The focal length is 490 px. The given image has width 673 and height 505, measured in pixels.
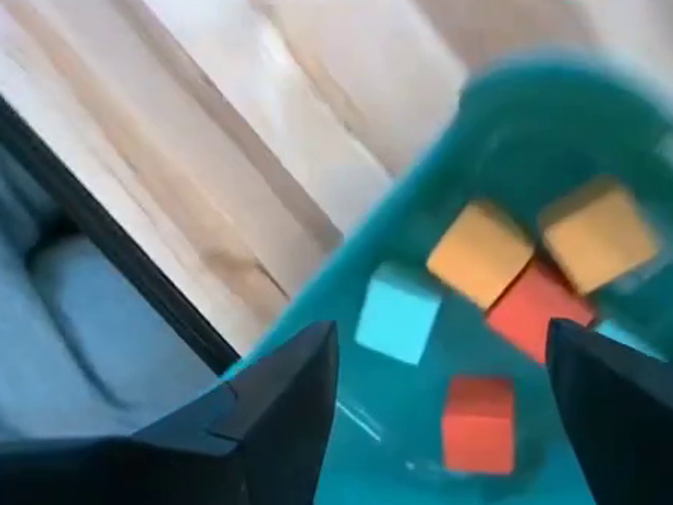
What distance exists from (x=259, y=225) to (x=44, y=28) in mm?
129

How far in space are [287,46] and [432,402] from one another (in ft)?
0.57

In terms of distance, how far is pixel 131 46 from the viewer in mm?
227

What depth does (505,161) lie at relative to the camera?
0.19 metres

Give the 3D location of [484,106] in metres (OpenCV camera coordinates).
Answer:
(0.054, -0.053, 0.174)

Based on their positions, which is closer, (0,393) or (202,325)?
(202,325)

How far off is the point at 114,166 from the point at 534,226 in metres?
0.20

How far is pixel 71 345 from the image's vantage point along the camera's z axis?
490mm

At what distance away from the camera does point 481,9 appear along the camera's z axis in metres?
0.17

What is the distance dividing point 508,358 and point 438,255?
78mm

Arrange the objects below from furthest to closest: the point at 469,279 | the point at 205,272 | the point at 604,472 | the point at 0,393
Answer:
the point at 0,393
the point at 205,272
the point at 469,279
the point at 604,472

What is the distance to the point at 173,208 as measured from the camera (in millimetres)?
251

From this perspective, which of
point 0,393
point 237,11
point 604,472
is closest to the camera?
point 604,472

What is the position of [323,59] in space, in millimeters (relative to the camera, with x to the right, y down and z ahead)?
(-4, -77, 201)

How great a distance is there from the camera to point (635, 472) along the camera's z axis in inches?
2.65

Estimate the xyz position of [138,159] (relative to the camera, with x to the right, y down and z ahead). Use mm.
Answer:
(-93, -44, 248)

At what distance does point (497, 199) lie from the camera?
194mm

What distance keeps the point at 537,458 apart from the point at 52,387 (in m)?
0.46

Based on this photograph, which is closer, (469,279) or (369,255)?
(469,279)

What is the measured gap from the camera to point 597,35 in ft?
0.54

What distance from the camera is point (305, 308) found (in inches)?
7.69

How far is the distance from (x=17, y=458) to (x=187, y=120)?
21.1cm

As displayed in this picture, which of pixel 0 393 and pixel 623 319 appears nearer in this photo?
pixel 623 319
